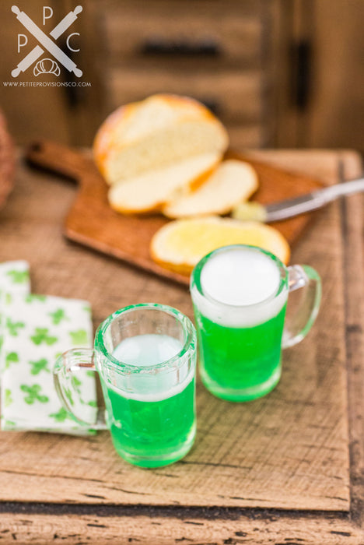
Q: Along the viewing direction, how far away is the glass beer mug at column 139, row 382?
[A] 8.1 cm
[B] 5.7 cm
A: A
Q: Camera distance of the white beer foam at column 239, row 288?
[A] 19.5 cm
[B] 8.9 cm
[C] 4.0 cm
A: B
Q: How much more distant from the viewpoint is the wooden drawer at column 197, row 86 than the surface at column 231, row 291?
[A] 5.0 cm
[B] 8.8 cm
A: B
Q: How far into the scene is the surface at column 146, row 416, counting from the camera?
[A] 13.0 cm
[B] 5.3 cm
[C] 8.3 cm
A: C
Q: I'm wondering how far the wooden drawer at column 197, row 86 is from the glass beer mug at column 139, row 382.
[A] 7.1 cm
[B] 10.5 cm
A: B
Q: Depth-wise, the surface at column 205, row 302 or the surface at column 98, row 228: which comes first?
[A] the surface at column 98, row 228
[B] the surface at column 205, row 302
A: B
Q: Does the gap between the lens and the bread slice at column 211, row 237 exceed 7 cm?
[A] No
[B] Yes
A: B
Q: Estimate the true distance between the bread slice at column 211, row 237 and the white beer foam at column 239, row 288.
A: 1.8 cm.
